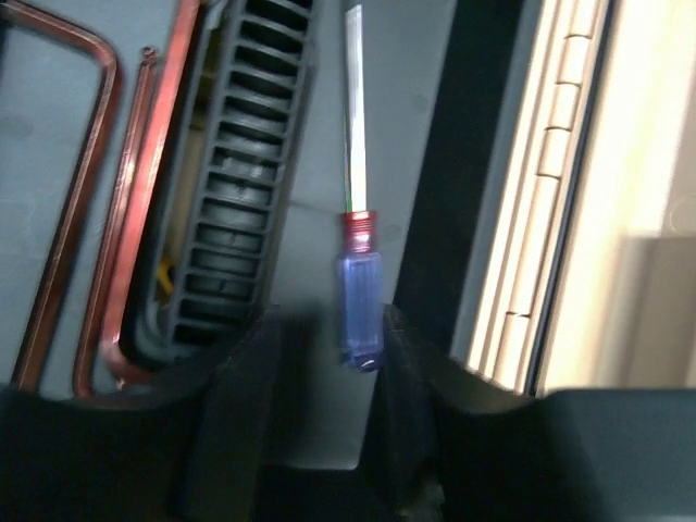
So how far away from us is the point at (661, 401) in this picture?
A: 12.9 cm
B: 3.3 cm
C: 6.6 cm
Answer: B
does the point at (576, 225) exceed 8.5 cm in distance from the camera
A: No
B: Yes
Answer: B
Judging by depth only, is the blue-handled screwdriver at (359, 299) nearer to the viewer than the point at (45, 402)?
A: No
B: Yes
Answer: A
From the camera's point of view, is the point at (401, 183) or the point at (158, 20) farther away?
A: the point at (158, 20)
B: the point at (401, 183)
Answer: B
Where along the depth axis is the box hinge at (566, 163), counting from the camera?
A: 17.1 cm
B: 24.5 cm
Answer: A
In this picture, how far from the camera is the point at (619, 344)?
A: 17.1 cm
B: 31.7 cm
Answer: A
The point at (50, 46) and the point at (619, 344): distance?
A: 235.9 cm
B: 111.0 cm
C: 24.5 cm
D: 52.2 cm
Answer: C
